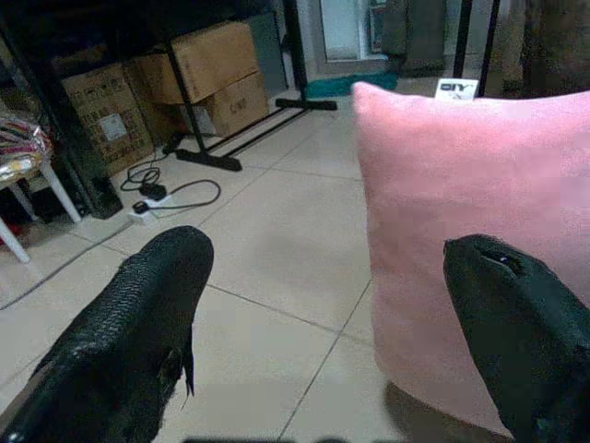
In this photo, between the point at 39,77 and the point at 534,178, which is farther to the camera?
the point at 39,77

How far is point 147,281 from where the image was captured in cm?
6.9

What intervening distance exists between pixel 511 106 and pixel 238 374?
619mm

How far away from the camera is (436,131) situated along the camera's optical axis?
0.979 ft

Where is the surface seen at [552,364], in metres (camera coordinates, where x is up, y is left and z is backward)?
(-0.024, -0.043, -0.064)

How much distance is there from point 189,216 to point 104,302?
1.158 meters

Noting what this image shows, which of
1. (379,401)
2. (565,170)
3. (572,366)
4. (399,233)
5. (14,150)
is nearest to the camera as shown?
(572,366)

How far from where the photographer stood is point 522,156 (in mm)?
271

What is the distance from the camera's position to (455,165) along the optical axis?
0.959 ft

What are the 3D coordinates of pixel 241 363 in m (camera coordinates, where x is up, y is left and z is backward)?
(-0.271, 0.115, -0.717)

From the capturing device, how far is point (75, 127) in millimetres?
1131

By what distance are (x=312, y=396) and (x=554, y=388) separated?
2.090ft

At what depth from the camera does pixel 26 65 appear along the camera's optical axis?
999 mm

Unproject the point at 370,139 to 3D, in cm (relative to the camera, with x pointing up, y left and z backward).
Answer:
(7.1, -6.0, -33.2)

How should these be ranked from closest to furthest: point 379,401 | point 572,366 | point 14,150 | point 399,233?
point 572,366
point 399,233
point 379,401
point 14,150

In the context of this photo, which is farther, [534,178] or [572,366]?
[534,178]

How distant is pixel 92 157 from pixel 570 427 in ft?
4.449

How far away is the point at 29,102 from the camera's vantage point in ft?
3.524

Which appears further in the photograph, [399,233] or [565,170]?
[399,233]

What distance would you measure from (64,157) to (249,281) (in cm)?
73.0

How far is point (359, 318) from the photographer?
75.8 cm

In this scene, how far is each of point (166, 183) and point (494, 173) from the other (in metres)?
1.292

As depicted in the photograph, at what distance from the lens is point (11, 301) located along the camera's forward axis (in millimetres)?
971
